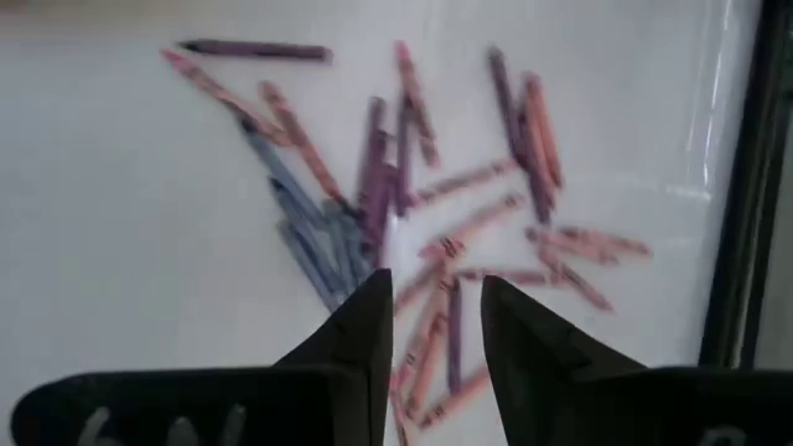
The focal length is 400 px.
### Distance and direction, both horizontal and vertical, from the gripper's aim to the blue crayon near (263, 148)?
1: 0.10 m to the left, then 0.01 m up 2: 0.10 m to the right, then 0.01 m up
1

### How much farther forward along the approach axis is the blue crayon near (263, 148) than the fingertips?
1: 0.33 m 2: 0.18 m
2

